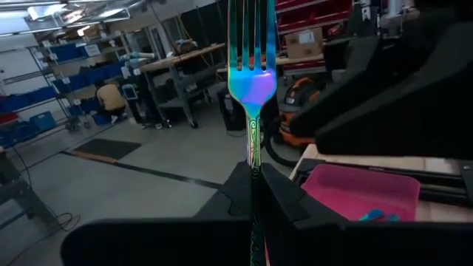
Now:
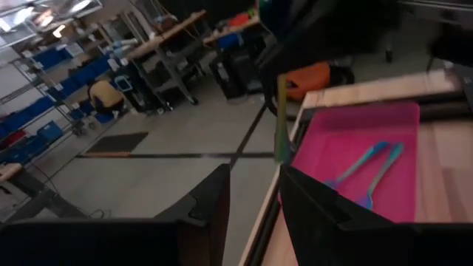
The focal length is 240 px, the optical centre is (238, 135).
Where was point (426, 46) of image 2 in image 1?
moved
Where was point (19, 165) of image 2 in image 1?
[1, 148]
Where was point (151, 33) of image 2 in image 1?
[169, 52]
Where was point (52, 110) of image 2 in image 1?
[52, 101]
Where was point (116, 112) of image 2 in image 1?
[114, 117]
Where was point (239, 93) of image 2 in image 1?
[240, 127]
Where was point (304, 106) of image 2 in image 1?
[303, 156]
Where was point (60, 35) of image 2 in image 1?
[82, 34]
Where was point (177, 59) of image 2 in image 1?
[187, 81]
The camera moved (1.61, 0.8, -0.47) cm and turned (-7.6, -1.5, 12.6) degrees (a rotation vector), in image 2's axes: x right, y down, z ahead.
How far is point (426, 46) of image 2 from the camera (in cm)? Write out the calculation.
Same point in image 1: it moved, so can't triangulate
Estimated depth ≈ 14.9 cm
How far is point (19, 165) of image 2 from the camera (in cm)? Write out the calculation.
Same point in image 1: (1, 148)
Lens distortion: small
Without the rotation = (1, 148) rotated by (7.6, 1.5, -12.6) degrees = (21, 165)
Parallax in x = 21 - 19 = 2 px, too small to triangulate
Estimated depth ≈ 180.5 cm
